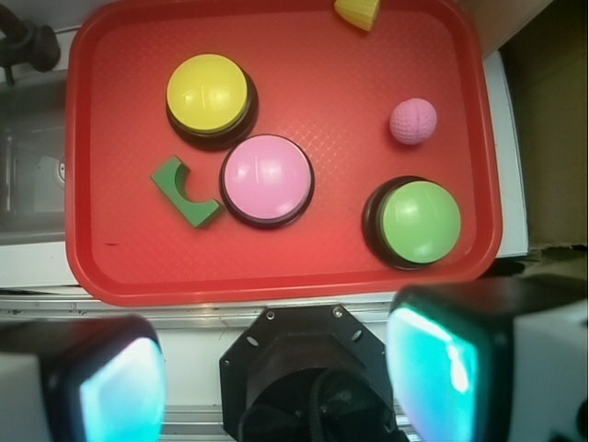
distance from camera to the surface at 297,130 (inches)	12
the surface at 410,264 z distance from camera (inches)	11
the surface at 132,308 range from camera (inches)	11
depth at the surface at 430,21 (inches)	12
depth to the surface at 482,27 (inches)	11
